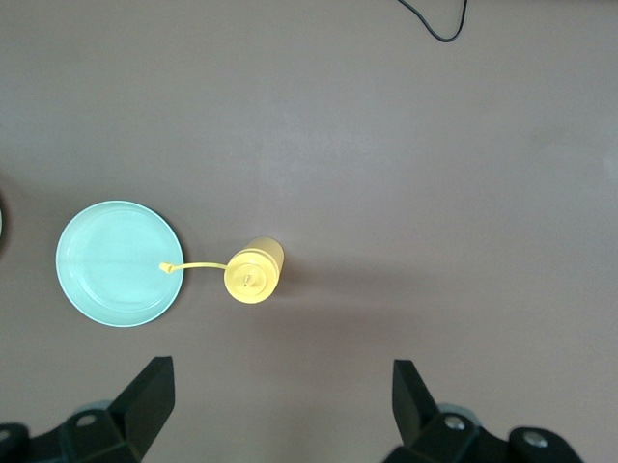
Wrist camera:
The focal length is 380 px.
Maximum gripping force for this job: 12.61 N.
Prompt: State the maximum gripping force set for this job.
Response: 12.61 N

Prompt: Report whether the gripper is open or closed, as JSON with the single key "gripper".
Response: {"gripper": "open"}

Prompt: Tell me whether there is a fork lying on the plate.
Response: No, there is no fork on the plate.

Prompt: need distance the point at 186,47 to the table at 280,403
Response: 58.9cm.

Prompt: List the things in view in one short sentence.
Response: A light turquoise plate, a yellow cup with a lid and straw, a dark cable, and two black gripper fingers are in view on a grey surface.

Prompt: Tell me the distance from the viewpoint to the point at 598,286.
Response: 60.4cm.

